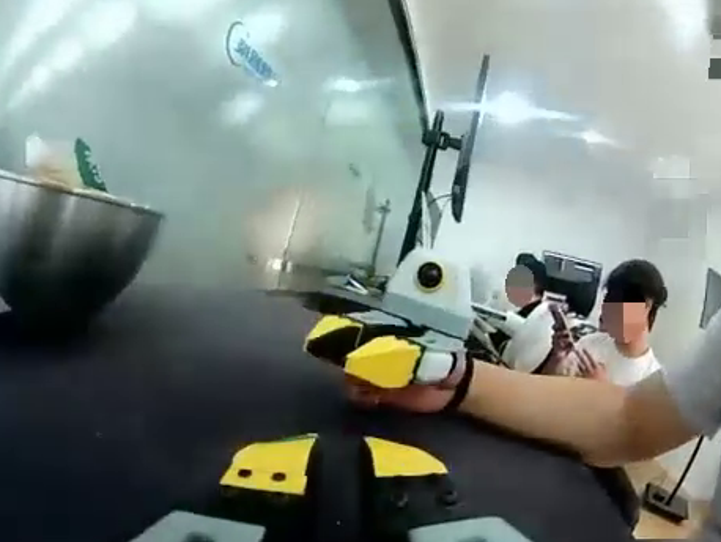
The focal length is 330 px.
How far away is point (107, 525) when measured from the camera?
0.071 metres

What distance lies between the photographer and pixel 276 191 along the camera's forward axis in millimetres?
843

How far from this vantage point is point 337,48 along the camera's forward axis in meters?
0.931

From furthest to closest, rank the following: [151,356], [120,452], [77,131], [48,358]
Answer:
[77,131], [151,356], [48,358], [120,452]

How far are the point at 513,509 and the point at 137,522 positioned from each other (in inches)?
8.44

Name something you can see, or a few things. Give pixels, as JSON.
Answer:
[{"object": "glass wall", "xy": [194, 107]}, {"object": "bread", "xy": [52, 167]}, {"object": "dark table", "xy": [52, 438]}, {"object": "steel bowl", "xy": [36, 241]}]

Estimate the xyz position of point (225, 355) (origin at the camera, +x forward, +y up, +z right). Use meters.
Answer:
(0.316, -0.086, -0.138)

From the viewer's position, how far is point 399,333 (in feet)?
0.862

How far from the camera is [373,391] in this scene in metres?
0.262

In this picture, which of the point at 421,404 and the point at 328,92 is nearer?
the point at 421,404

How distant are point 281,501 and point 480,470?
0.207 meters

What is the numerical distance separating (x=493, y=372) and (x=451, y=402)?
0.180 feet

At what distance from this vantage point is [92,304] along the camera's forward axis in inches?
7.48

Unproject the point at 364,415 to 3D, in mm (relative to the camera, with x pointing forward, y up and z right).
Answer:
(268, -123, 5)

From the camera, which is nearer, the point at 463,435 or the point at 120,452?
the point at 120,452

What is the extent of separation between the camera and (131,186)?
1.416 ft

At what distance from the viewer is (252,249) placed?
80.8 centimetres

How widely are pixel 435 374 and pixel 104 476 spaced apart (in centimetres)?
21.3
